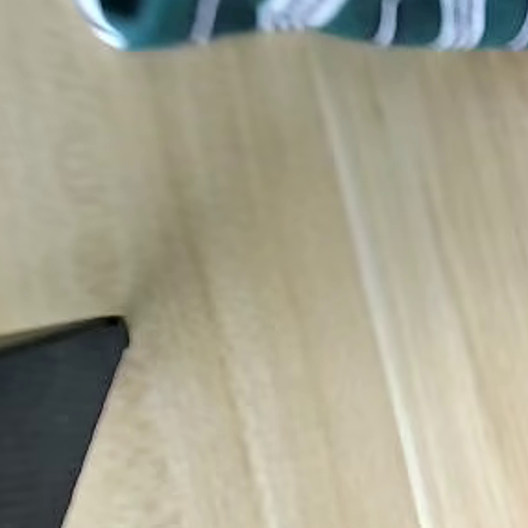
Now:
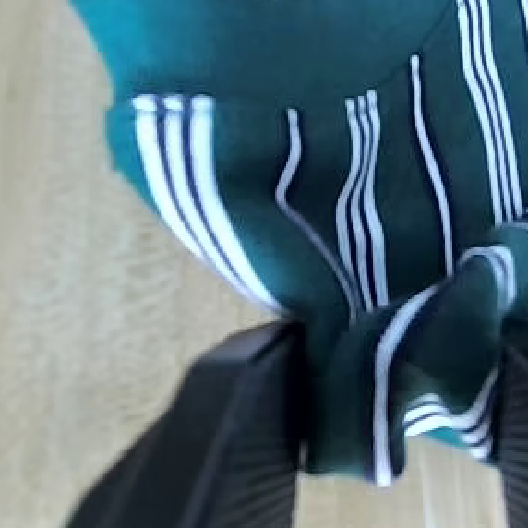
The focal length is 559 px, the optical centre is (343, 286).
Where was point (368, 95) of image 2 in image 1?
out of view
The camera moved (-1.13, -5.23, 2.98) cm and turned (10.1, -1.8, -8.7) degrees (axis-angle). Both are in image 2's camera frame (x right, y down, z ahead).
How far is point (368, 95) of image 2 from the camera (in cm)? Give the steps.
Same point in image 1: out of view, so can't triangulate
Depth ≈ 12.4 cm
